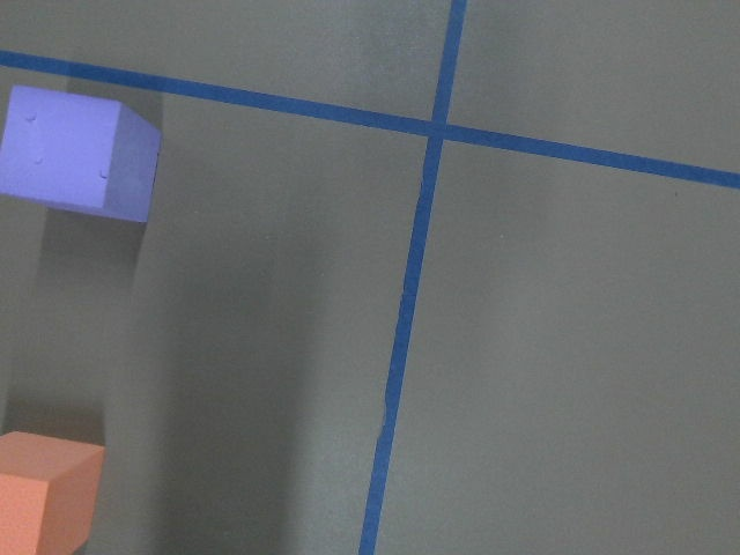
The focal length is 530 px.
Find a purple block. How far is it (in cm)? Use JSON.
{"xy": [78, 150], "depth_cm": 28.9}
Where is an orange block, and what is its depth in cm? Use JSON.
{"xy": [44, 490], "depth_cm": 28.2}
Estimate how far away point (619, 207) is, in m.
0.359
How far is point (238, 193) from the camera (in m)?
0.353
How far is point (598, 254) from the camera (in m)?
0.358
